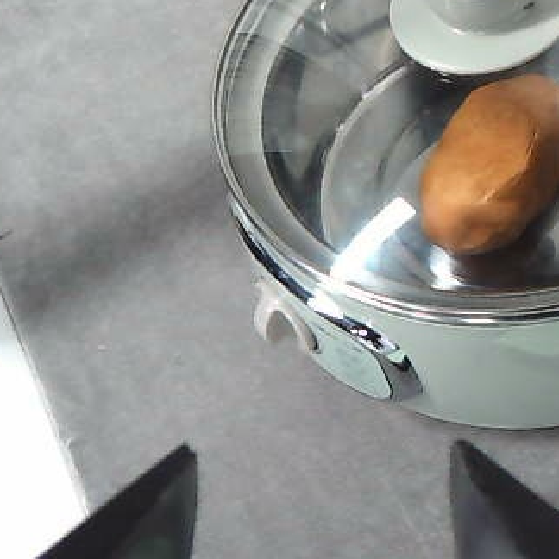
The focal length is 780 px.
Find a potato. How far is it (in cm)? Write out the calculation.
Position in the image: (499, 164)
Endpoints: (447, 251), (548, 80)
Size in pixels = sqrt((548 - 447)^2 + (251 - 80)^2) = 199 px
Actual size ≈ 9.0 cm
Depth = focal length * actual size / size in pixels = 780 * 9.0 / 199 = 35.3 cm
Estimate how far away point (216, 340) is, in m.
0.449
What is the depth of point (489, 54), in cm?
28.1
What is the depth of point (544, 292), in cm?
26.8
